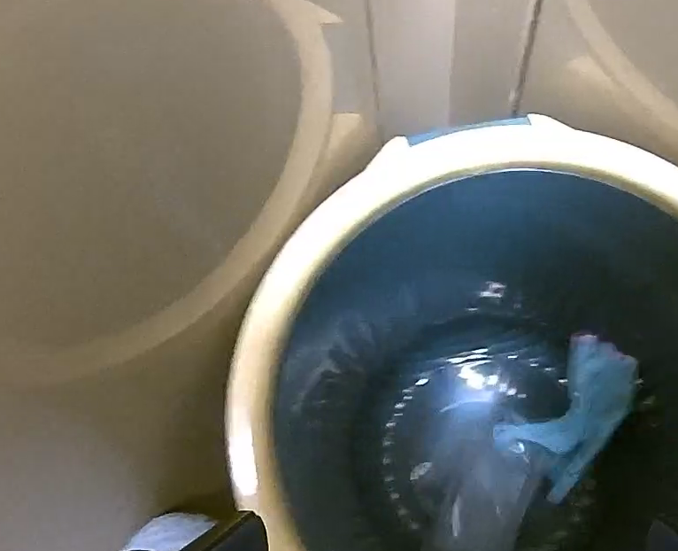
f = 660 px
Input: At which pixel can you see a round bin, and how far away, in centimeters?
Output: (251, 391), 29.8 centimeters
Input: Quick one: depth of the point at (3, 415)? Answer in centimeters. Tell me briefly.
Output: Maybe 18.9 centimeters.
